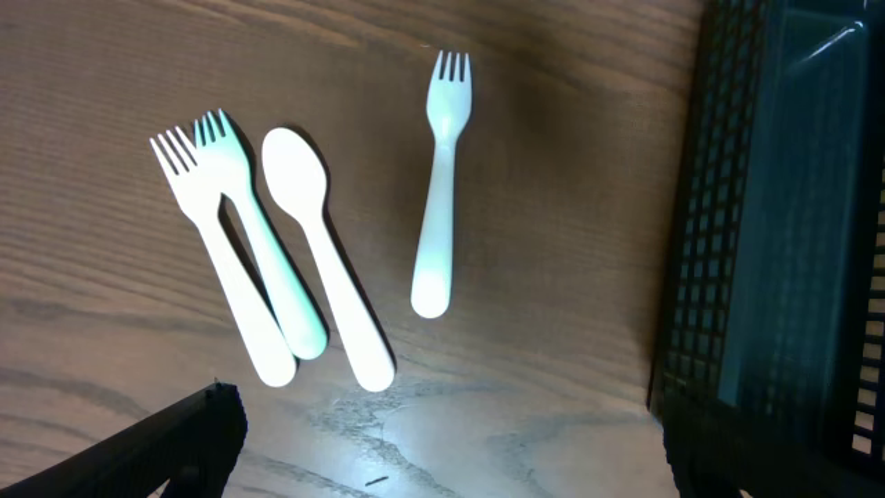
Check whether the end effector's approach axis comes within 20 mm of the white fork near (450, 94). No
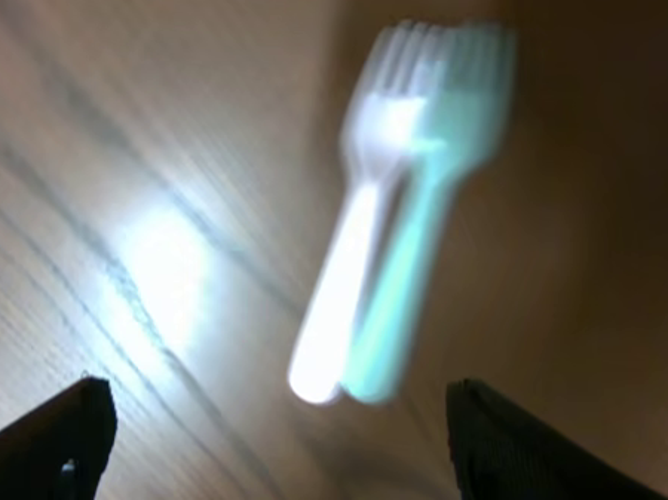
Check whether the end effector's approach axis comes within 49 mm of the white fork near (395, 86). No
